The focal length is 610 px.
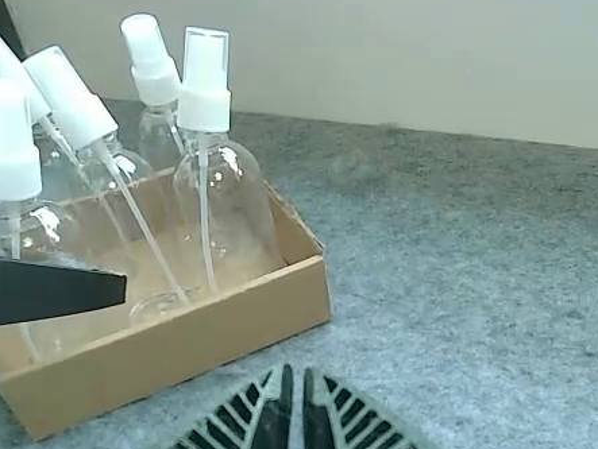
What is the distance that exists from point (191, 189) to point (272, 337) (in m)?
0.082

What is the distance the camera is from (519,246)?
337 mm

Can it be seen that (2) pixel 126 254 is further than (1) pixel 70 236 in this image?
Yes

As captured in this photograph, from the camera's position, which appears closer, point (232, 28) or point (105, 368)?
point (105, 368)

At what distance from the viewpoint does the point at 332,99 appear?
51.5 cm

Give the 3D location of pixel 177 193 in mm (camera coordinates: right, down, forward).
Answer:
(-56, -14, 289)

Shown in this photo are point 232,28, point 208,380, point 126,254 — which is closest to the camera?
point 208,380

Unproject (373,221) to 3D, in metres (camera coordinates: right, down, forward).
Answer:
(0.047, -0.002, 0.383)

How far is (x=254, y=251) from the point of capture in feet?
1.002

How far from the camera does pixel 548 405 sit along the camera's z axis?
0.795 ft

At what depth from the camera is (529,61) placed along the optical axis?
41.1 cm

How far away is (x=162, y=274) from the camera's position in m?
0.367

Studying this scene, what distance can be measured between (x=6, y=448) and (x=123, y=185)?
0.129 m

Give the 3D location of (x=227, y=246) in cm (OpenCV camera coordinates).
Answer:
(-3.5, 1.1, 29.7)

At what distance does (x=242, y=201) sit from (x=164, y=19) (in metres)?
0.348

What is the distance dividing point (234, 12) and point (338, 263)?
27.4 cm

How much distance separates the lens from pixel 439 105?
1.523 ft

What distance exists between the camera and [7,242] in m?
0.255

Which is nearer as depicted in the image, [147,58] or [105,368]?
[105,368]

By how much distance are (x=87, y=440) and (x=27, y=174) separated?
0.118 meters

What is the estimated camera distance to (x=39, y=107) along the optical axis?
319 millimetres

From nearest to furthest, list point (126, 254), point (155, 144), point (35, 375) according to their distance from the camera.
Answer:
point (35, 375) → point (155, 144) → point (126, 254)

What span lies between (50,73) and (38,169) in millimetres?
47
